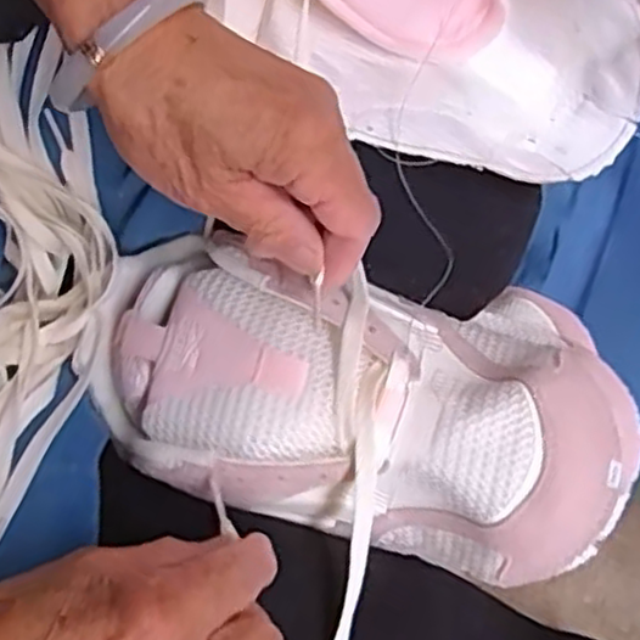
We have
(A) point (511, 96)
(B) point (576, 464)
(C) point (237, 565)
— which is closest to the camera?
(C) point (237, 565)

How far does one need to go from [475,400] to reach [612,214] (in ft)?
1.04

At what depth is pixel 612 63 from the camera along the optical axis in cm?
35.3

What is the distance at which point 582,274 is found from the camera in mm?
612

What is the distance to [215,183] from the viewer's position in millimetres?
271

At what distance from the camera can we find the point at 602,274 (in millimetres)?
612

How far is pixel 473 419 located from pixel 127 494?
0.14m

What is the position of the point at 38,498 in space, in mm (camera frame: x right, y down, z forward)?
(-117, 73, 350)

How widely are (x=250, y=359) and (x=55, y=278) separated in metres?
0.11

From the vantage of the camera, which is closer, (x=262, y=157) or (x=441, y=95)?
(x=262, y=157)

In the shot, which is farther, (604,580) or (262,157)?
(604,580)

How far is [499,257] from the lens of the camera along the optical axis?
36.2 cm

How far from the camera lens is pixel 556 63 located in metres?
0.37

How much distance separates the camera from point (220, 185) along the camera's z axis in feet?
0.89

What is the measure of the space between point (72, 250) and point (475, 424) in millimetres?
198

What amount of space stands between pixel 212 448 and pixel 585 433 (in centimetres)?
14.5

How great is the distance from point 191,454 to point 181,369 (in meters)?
0.03

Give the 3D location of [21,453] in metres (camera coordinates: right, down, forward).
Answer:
(-0.125, 0.055, 0.352)

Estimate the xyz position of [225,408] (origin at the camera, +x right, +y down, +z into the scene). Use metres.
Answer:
(-0.038, 0.035, 0.339)

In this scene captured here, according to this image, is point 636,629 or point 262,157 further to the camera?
point 636,629

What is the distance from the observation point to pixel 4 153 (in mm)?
353

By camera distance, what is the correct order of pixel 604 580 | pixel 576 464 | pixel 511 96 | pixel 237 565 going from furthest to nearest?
1. pixel 604 580
2. pixel 511 96
3. pixel 576 464
4. pixel 237 565

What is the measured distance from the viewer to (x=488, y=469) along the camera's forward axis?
0.33 m
